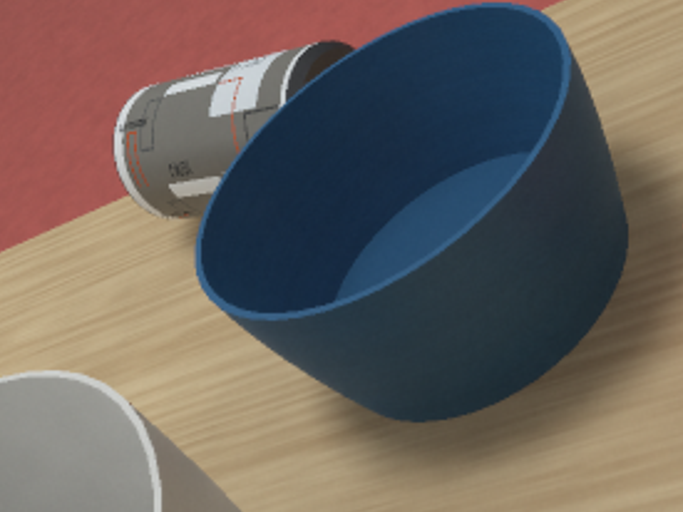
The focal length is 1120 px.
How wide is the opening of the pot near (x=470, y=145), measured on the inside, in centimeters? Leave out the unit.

13.8

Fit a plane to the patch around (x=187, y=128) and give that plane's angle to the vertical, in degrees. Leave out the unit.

52

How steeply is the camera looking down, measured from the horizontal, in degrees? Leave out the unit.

32

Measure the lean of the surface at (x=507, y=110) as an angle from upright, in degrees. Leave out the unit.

12

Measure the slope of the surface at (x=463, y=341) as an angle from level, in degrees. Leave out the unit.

80

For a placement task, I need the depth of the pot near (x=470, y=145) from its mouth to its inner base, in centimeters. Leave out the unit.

6.2

